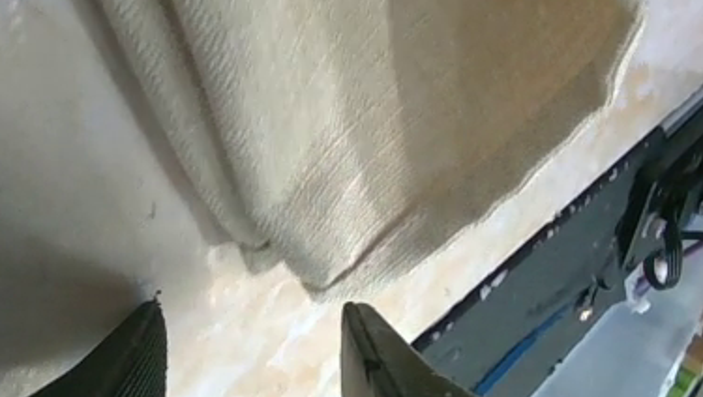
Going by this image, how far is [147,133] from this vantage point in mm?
126

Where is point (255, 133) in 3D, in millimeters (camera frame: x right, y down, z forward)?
(-16, -10, 129)

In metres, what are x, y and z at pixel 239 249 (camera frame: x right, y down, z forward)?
(-0.022, 0.010, 0.157)

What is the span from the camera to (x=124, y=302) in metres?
0.14

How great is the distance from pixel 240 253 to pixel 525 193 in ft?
0.50

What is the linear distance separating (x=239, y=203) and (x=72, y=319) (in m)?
0.03

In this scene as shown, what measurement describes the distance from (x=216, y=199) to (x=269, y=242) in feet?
0.05

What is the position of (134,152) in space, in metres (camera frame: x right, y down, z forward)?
(-0.034, -0.007, 0.125)

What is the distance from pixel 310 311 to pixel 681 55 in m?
0.24

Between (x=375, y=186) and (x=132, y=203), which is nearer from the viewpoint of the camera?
(x=132, y=203)

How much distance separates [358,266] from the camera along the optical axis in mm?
165

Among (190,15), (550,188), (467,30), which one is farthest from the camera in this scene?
(550,188)

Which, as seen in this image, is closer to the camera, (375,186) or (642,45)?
(375,186)

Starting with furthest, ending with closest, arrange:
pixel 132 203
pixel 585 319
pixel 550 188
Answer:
1. pixel 585 319
2. pixel 550 188
3. pixel 132 203

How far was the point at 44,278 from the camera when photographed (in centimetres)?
12.1

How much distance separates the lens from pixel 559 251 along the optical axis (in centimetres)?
34.4

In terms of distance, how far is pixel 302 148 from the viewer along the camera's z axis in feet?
0.47

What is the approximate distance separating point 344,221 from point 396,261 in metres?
0.02

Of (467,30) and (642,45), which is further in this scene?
(642,45)

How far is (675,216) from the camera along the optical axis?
0.42 m

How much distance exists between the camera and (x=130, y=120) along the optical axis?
0.12 metres

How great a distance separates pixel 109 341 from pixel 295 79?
52 millimetres

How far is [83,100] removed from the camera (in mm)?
112
